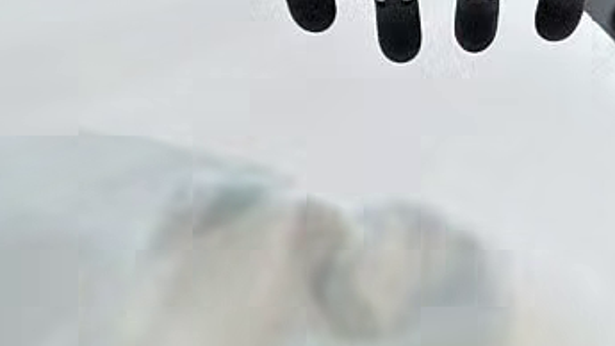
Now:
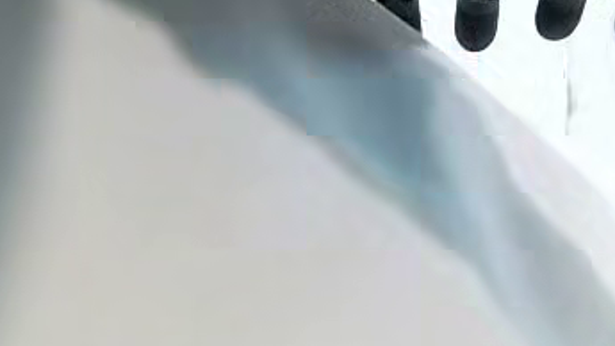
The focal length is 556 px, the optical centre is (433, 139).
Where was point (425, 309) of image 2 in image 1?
out of view
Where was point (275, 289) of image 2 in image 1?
out of view
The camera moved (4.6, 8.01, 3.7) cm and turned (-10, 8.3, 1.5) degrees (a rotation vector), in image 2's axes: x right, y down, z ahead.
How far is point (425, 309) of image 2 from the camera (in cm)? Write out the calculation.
Same point in image 1: out of view, so can't triangulate
Depth by eye ≈ 9.5 cm
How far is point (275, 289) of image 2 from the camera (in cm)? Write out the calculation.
Same point in image 1: out of view, so can't triangulate
Depth by eye ≈ 7.8 cm
